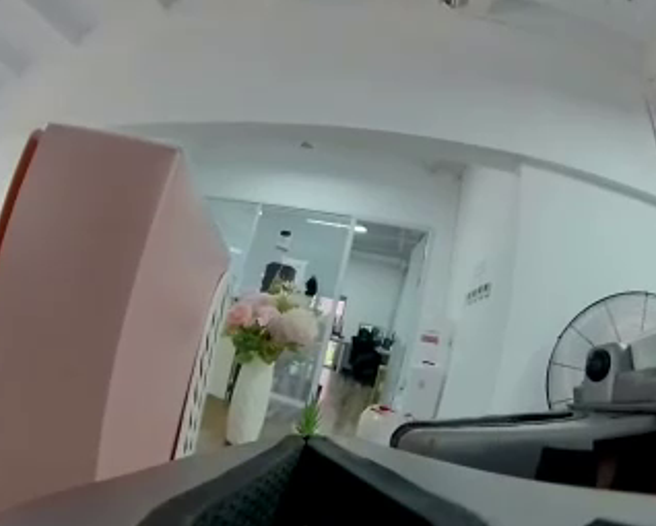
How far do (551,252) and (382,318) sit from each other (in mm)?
3684

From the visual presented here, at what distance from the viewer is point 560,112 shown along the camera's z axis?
160.5cm

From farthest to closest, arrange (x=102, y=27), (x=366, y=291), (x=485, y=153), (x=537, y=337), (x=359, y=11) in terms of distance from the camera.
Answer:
(x=366, y=291) > (x=102, y=27) > (x=359, y=11) > (x=485, y=153) > (x=537, y=337)

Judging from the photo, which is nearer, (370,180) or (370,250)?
(370,180)

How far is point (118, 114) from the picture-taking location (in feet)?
7.176

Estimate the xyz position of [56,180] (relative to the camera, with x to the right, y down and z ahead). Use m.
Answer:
(-0.093, -0.030, 0.084)

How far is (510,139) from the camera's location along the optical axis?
161.3 cm

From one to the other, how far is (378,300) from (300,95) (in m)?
3.794

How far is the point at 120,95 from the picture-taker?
7.355 feet

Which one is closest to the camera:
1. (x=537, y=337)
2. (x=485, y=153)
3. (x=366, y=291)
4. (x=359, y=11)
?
(x=537, y=337)

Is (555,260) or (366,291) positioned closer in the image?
(555,260)

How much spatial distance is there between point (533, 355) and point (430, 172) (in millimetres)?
2737

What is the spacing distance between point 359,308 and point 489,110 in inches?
151.88

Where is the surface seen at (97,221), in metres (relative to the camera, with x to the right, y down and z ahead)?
(-0.076, -0.015, 0.088)

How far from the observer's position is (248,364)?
55.0 cm

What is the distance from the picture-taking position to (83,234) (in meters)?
0.086

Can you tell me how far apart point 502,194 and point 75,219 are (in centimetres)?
227.1

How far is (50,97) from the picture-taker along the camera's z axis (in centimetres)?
253.0

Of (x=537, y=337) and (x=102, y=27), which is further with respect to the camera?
(x=102, y=27)

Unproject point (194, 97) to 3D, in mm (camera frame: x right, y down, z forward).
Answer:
(-962, -1241, 2053)

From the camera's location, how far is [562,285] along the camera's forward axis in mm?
1446

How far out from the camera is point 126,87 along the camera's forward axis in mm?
2247

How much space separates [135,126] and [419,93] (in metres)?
2.127
